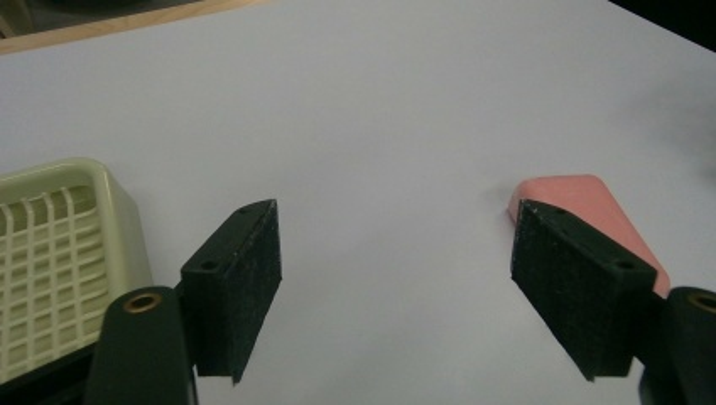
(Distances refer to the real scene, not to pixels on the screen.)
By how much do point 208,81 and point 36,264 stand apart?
0.564 feet

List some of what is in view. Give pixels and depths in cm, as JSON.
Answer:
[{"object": "soap bar", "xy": [593, 213], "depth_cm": 19.7}]

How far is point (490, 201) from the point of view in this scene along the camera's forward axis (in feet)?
0.763

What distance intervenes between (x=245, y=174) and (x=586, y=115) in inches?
10.55

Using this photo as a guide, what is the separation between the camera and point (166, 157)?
9.29 inches

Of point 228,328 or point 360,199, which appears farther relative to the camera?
point 360,199

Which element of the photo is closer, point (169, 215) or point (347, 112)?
point (169, 215)

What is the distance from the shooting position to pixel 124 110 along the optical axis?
0.852ft

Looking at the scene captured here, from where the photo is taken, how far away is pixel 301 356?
169 millimetres

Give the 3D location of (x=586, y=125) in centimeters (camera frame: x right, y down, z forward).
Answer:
(17.9, -6.1, 28.6)

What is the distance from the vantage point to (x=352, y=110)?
0.276 metres

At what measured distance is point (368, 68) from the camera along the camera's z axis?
310 millimetres

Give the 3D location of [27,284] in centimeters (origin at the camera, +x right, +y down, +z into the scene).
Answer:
(-14.9, 3.7, 16.4)

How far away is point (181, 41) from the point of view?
1.037 feet

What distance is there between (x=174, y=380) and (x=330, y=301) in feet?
0.458

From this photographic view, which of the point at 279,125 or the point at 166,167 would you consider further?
the point at 279,125

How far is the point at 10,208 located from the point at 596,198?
309mm

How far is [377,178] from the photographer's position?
0.238 metres
